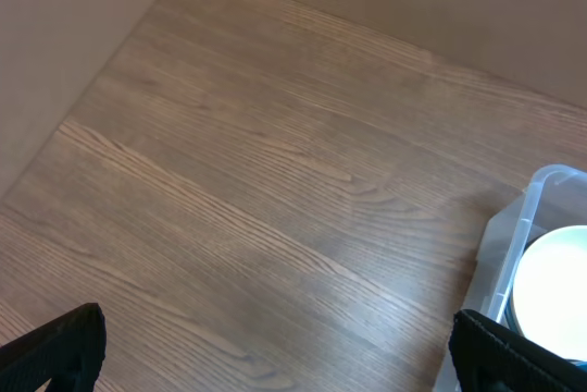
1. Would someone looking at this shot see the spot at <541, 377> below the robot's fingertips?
Yes.
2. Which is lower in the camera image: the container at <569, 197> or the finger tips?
The finger tips.
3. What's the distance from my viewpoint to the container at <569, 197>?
37.5 cm.
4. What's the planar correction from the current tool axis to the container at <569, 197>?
30.8 cm right / 9.3 cm down.
